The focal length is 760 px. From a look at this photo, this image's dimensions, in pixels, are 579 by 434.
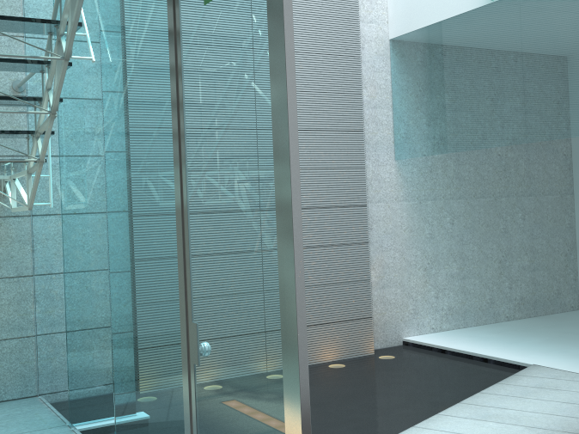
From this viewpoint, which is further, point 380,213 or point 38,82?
point 380,213

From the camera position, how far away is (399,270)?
22.0 ft

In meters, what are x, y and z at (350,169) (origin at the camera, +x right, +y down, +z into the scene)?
(0.50, -0.39, 6.26)

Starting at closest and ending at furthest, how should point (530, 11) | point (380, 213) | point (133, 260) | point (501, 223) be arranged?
point (133, 260) < point (530, 11) < point (380, 213) < point (501, 223)

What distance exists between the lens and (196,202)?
2.58 m

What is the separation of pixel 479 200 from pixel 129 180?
15.3 ft

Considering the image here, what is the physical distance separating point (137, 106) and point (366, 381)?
303 cm

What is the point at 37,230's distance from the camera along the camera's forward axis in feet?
16.5

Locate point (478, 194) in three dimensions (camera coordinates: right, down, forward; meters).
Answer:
(1.80, -0.21, 7.17)

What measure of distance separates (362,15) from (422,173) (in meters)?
1.50

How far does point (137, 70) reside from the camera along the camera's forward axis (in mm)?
3087

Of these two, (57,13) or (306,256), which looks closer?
(57,13)

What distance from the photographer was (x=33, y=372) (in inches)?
206

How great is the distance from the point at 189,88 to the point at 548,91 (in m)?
3.32

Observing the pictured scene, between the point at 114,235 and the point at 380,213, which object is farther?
the point at 380,213

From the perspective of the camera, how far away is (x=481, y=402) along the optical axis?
14.5 feet

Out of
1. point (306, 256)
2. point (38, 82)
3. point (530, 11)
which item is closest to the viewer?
point (38, 82)

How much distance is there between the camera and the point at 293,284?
1.99 m

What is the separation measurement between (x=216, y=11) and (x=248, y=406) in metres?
1.21

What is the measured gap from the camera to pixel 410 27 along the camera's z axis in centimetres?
642

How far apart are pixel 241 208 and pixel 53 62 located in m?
1.84

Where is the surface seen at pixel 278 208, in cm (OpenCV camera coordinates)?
(-3, -2, 205)

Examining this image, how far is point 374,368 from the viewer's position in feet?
19.1
